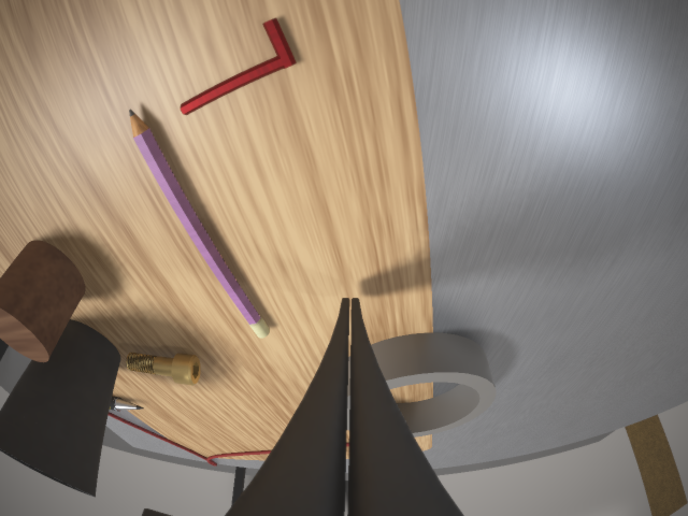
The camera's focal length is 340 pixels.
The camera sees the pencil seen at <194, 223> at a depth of 5in.
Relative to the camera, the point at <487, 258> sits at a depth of 5in.
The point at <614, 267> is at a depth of 6in.
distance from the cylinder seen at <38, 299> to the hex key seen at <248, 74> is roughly 5in
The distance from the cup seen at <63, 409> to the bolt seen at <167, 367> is 3in.
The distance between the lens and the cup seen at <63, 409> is 5in.
